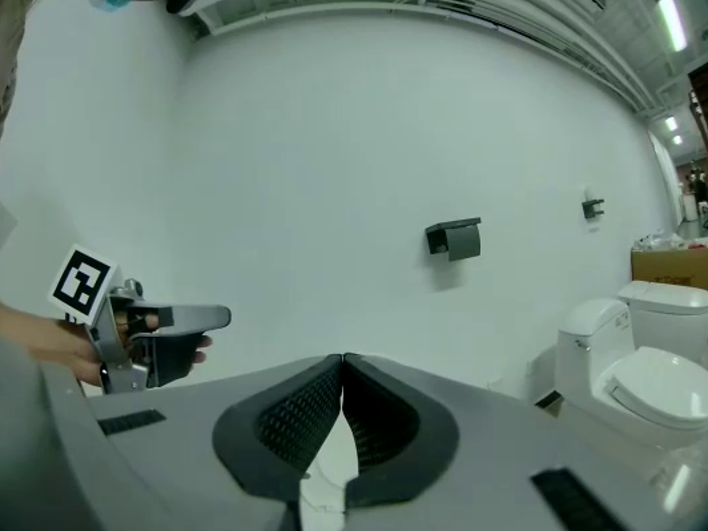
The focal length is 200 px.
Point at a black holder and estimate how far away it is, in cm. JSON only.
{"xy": [454, 238], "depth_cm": 60.9}
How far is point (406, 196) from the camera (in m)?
0.72
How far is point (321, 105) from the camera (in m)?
0.74
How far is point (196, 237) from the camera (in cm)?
69.8
